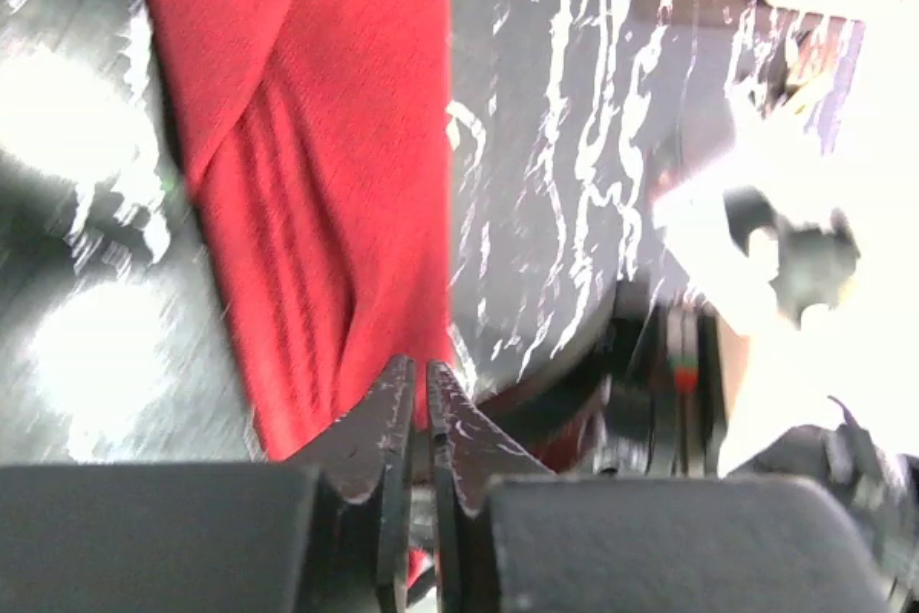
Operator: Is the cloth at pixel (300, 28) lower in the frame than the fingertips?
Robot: No.
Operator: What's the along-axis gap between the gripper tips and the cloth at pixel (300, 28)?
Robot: 8.8 centimetres.
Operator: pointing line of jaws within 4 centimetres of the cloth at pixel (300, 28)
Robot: No.
